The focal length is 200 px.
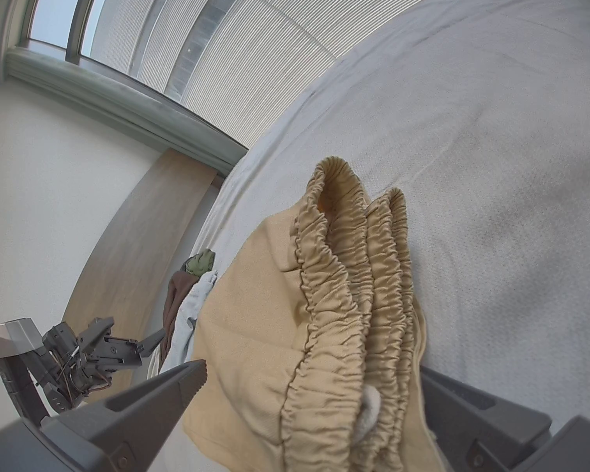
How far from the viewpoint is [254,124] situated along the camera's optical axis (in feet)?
3.96

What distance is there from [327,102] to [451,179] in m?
0.40

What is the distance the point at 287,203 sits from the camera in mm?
298

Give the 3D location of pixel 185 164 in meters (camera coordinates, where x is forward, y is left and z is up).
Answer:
(1.244, 0.731, 0.495)

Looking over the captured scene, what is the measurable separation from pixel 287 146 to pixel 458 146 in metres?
0.41

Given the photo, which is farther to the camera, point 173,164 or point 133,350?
point 173,164

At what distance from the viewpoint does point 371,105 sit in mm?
246

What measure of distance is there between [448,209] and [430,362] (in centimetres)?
8.5

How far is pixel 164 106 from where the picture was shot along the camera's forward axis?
3.247 ft

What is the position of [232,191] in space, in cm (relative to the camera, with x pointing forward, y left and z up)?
(78.2, 24.7, 17.7)

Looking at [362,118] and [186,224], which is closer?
[362,118]

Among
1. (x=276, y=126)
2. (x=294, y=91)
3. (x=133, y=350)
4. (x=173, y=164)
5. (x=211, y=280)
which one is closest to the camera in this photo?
(x=133, y=350)

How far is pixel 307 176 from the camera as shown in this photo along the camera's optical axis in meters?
0.29

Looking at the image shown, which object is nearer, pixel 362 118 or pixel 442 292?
pixel 442 292

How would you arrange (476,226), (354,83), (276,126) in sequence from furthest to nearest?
(276,126), (354,83), (476,226)

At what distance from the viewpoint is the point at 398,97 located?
0.673 feet

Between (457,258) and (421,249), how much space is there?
0.02 meters

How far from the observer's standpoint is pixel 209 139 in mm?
1168

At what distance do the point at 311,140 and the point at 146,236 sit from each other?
3.275 feet

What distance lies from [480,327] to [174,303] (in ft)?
2.03

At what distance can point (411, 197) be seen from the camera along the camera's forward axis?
128 millimetres

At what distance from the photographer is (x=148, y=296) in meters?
0.80

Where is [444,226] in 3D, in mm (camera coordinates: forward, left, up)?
(100, -85, 7)
